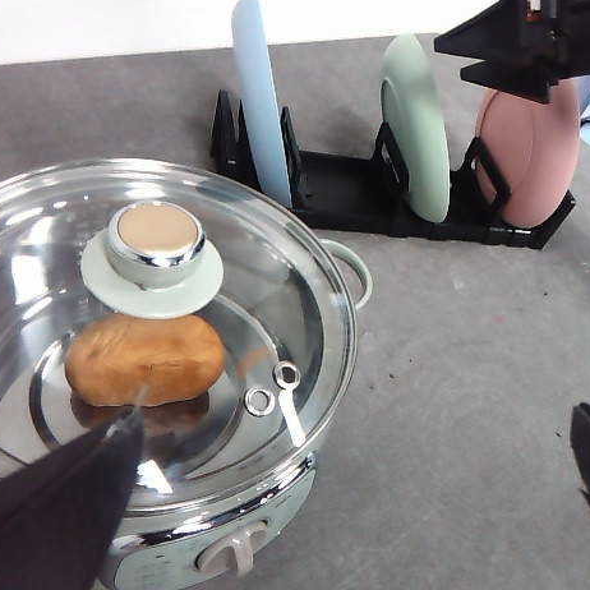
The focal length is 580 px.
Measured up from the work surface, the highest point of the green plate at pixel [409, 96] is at 188 mm.
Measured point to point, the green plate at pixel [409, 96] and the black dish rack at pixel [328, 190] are 162 mm apart.
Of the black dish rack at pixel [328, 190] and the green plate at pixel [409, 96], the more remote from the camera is the black dish rack.
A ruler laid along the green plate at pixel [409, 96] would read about 193 mm.
